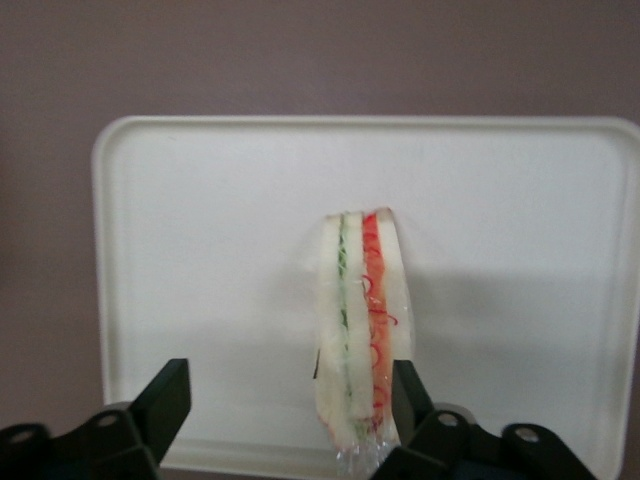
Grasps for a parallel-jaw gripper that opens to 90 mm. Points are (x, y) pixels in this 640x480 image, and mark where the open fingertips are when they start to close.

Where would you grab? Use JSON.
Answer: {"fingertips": [[304, 331], [426, 333]]}

